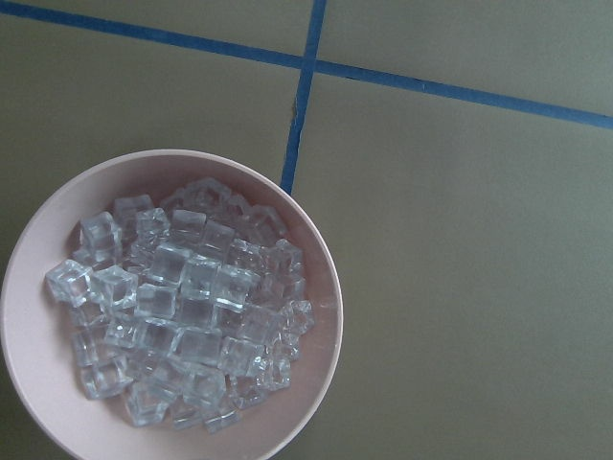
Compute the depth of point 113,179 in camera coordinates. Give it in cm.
about 27.9 centimetres

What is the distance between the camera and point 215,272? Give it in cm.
about 29.9 centimetres

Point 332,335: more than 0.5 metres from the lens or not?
no

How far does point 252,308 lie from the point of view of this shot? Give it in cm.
about 31.2 centimetres

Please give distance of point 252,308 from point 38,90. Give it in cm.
about 24.4 centimetres

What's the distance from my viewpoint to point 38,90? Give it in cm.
about 35.1 centimetres

